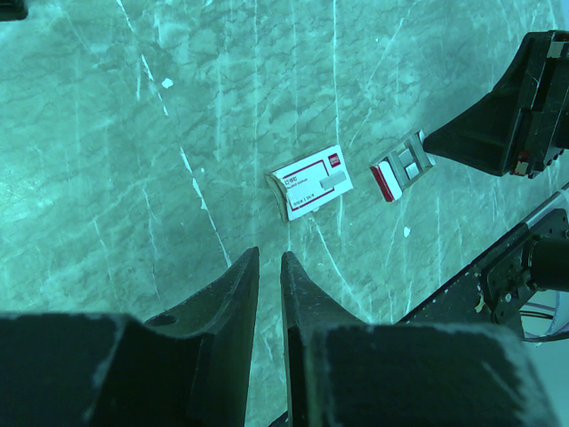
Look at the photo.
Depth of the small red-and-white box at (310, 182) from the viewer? 0.268 m
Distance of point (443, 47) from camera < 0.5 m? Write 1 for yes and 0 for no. 1
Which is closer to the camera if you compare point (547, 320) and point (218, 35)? point (218, 35)
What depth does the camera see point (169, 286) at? 0.228 m
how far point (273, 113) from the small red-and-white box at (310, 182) 0.060 m
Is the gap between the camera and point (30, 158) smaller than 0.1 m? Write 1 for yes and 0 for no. 0
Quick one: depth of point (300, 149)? 0.278 m
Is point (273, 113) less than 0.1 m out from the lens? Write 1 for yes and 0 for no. 0
